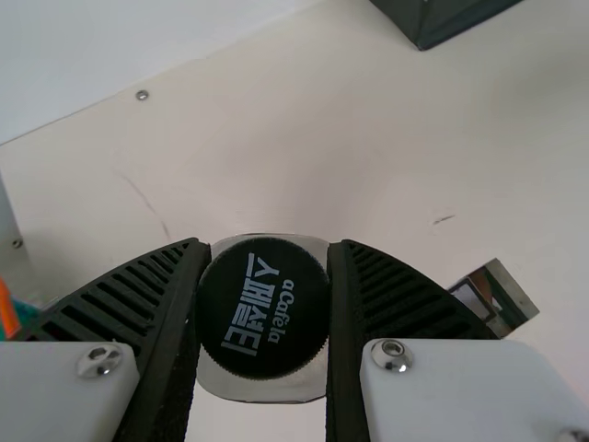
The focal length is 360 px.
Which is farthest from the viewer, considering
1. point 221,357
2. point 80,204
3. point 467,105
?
point 467,105

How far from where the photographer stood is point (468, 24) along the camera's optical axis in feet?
1.437

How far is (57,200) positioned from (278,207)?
0.228m

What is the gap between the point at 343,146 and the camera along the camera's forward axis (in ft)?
1.263

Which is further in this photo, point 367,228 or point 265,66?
point 265,66

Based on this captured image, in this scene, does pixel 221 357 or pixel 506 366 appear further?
pixel 221 357

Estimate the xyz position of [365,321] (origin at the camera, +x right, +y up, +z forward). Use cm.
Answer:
(1.7, -2.5, 8.4)

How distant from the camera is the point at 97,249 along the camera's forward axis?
34.7 cm

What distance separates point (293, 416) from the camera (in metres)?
0.293

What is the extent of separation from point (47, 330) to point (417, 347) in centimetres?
7.9

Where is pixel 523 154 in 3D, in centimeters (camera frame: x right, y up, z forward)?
(24.4, 6.5, 37.9)

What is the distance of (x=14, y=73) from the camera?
0.337 meters

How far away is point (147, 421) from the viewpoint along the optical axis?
6.2 cm

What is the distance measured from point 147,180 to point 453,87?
1.170 ft

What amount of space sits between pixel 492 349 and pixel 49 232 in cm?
40.1

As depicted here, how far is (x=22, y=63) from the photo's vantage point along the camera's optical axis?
33.5cm

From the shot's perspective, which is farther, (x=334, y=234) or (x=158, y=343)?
(x=334, y=234)

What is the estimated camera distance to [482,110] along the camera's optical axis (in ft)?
1.313

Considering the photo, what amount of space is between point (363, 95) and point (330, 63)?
2.32 inches

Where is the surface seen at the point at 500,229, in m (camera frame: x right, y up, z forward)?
(0.201, -0.014, 0.349)

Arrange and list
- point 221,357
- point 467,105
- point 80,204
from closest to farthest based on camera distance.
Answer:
point 221,357 → point 80,204 → point 467,105

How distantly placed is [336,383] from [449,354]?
2.2 centimetres

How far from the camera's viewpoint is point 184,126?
0.396 meters
